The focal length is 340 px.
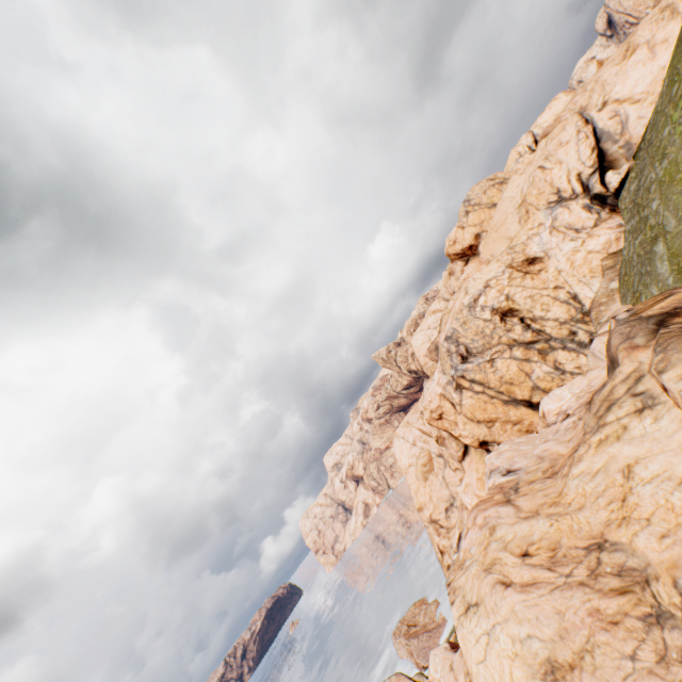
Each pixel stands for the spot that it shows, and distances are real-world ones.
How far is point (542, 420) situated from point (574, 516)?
1351 centimetres

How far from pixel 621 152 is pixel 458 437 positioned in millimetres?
32407

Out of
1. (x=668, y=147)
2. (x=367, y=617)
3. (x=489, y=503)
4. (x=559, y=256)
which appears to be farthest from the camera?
(x=367, y=617)

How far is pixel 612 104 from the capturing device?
30.5 meters

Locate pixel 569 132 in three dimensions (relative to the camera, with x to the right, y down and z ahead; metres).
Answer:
(21.89, -19.95, 32.66)

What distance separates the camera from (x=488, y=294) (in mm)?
35656

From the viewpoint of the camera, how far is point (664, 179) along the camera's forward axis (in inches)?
800

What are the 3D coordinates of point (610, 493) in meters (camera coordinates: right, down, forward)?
(10.82, 6.15, 13.72)

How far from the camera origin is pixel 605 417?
16.2 metres

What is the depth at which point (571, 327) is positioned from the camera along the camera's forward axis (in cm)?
3138

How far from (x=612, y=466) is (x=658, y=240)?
14.5m

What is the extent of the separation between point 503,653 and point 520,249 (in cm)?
3492

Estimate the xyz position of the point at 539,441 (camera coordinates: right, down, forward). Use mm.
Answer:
(13478, 6829, 23125)

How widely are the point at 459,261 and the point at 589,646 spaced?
53.9 meters

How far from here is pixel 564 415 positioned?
2303 cm

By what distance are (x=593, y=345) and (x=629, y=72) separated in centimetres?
2518

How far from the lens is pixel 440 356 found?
41.9 m

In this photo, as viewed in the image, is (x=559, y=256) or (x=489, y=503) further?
(x=559, y=256)

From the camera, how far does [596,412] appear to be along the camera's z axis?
55.4 feet

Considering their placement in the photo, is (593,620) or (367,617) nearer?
(593,620)

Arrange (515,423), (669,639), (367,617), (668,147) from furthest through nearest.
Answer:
(367,617) > (515,423) > (668,147) > (669,639)

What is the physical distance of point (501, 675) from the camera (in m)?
12.1
